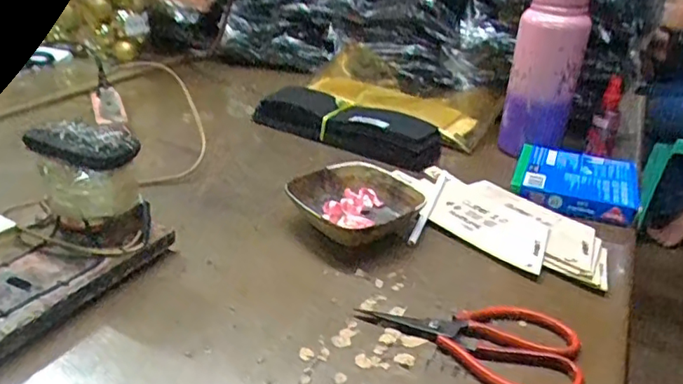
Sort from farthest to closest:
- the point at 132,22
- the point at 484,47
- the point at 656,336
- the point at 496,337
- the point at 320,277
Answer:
the point at 656,336 > the point at 132,22 > the point at 484,47 > the point at 320,277 > the point at 496,337

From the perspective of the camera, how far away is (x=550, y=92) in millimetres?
771

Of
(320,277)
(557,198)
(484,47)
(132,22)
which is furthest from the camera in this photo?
(132,22)

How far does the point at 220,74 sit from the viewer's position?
43.64 inches

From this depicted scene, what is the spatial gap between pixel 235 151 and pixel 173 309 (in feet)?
1.082

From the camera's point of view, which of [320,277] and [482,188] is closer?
[320,277]

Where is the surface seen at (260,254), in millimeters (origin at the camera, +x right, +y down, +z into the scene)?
(-80, 62, 553)

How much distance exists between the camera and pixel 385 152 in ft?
2.571

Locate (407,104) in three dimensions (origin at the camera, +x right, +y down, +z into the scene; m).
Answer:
(0.106, -0.141, 0.900)

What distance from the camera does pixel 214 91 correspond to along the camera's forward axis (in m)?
1.097

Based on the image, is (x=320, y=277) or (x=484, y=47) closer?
(x=320, y=277)

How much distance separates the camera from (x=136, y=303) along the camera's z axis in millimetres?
487

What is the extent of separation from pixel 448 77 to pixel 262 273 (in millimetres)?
567

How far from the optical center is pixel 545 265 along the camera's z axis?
55.5 cm

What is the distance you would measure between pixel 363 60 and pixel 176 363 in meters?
0.695

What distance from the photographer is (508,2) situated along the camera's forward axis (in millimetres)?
809

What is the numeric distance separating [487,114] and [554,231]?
40.7 centimetres

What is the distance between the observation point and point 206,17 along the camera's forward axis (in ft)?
3.641

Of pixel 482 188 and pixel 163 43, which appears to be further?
pixel 163 43

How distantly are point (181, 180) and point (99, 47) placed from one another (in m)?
0.555

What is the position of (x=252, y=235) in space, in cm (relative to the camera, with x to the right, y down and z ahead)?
(-9.3, 4.5, 58.1)

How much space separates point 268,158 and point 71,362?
391 millimetres

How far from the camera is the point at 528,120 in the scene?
0.848 meters
